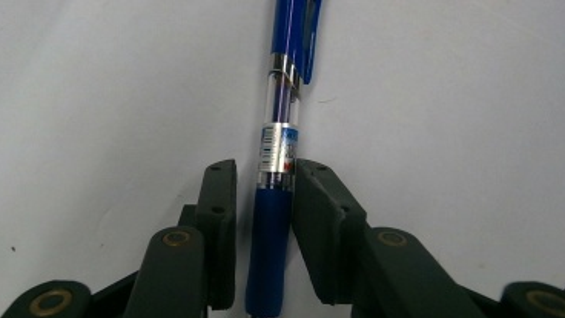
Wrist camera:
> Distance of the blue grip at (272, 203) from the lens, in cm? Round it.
Approximately 10 cm.
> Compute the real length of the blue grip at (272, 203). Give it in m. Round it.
About 0.04 m.
